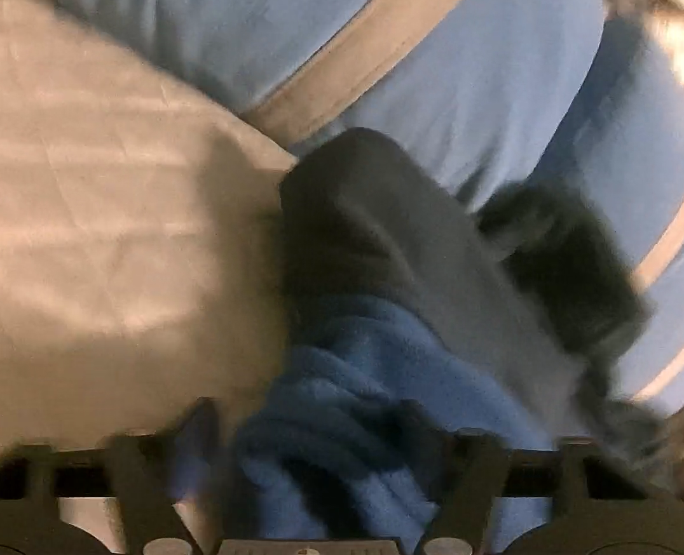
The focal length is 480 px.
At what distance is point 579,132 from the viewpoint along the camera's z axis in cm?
37.1

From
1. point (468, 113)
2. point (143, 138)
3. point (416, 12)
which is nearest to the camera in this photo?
point (143, 138)

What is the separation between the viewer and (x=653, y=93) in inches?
14.08

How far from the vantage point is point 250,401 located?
16.7cm

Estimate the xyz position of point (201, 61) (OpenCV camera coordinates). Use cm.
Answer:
(-8.3, -13.3, 25.8)

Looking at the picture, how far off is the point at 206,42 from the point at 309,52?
0.203 feet

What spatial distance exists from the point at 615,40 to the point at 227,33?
0.36m

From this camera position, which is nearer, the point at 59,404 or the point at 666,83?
the point at 59,404

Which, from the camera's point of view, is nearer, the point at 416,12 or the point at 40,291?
the point at 40,291

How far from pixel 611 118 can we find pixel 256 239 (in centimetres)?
34.6

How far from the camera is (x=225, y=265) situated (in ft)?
0.65

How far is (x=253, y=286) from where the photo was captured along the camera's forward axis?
0.662 feet

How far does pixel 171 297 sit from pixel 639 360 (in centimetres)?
57.6

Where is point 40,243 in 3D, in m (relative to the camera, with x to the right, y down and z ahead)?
(-0.099, -0.013, 0.133)

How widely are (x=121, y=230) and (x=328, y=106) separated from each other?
0.17 meters

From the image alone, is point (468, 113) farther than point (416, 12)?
Yes

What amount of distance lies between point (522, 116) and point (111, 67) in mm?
282

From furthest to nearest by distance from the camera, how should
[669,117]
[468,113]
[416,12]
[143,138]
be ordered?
[669,117] > [468,113] > [416,12] > [143,138]

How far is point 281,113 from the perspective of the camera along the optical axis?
292mm

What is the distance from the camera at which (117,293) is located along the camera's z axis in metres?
0.15

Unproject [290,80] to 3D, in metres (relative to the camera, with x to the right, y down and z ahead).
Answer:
(-0.030, -0.123, 0.275)

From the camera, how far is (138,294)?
15.5 centimetres

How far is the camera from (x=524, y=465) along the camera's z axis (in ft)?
0.29
